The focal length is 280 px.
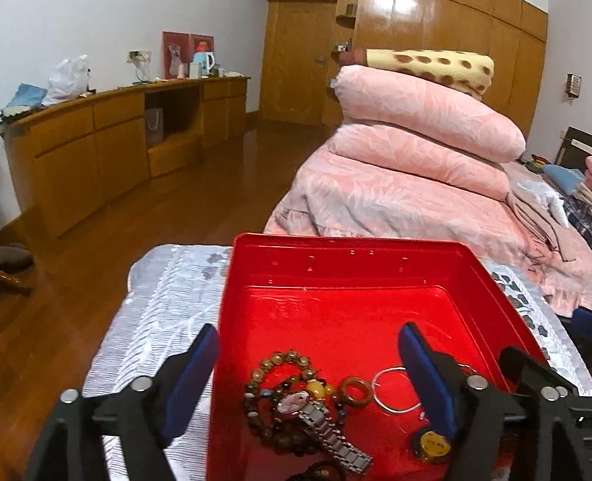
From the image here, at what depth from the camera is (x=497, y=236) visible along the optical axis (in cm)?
61.3

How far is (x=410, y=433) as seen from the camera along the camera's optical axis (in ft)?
0.535

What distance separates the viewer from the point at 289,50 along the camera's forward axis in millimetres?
3095

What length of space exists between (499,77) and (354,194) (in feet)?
10.105

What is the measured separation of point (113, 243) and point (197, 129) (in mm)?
1220

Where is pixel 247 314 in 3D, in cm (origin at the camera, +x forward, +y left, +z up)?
(25.5, 4.6, -7.0)

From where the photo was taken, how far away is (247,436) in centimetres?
15.8

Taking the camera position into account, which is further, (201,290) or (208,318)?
(201,290)

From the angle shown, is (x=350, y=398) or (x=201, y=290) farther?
(x=201, y=290)

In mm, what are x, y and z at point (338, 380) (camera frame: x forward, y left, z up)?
(206, -33, -113)

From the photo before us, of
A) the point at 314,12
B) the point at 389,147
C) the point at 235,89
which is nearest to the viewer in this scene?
the point at 389,147

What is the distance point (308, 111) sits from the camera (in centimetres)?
344.9

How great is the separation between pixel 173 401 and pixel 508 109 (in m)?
3.639

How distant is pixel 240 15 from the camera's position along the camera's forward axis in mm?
2424

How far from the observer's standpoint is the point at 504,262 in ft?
2.033

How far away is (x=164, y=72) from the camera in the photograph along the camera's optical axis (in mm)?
1830

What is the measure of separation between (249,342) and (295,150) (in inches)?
93.38

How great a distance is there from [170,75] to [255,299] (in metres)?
2.433

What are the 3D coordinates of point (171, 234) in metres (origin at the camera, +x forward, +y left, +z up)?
(1.203, 0.574, 0.030)

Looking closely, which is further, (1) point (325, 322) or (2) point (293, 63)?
(2) point (293, 63)

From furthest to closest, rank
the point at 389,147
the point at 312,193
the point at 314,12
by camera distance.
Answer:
the point at 314,12 → the point at 389,147 → the point at 312,193

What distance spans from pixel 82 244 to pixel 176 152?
899mm

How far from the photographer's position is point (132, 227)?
1.204 metres
